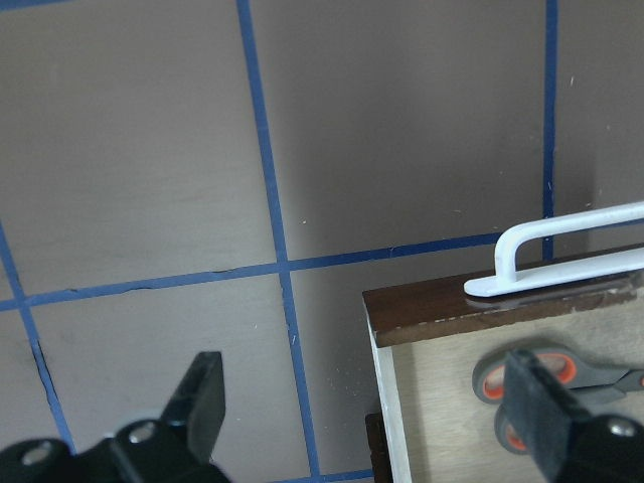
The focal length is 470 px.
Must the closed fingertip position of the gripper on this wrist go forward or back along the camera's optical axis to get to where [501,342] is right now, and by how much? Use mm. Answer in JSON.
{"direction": "forward", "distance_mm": 166}

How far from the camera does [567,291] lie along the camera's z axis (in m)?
0.256

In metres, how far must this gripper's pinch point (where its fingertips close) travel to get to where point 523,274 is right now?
0.162

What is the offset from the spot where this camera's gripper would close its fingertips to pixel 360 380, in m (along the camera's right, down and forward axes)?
(0.018, 0.098, 0.298)

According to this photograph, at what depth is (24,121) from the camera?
382 mm

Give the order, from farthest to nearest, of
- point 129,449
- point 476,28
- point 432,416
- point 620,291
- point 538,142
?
1. point 538,142
2. point 476,28
3. point 432,416
4. point 620,291
5. point 129,449

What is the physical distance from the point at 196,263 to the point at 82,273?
102mm

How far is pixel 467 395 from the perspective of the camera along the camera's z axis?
13.04 inches

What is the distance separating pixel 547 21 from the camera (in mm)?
375

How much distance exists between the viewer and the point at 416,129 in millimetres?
395

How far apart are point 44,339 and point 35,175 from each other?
15.3cm

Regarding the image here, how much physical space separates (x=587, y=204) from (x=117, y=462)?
0.431 metres

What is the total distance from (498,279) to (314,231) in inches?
7.16

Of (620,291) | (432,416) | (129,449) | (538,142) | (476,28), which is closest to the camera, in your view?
(129,449)

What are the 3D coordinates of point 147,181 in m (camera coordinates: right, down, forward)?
(-0.155, -0.050, 0.399)

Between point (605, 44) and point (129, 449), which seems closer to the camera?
point (129, 449)

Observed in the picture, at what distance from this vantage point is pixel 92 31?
0.366 metres

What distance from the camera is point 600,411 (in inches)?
13.18

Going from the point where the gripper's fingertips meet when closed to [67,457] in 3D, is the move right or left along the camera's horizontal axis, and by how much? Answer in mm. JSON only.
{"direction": "left", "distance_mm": 65}

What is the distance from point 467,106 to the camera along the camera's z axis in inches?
15.39

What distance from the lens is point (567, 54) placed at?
382 millimetres

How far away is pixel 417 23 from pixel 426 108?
0.066 metres

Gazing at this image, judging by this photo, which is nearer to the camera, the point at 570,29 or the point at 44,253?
the point at 570,29

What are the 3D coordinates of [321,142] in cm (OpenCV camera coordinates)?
(-0.7, -8.2, 39.5)

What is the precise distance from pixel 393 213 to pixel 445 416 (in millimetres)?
170

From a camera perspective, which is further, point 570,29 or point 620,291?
point 570,29

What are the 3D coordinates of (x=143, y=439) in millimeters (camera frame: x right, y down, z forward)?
(-38, 41, 96)
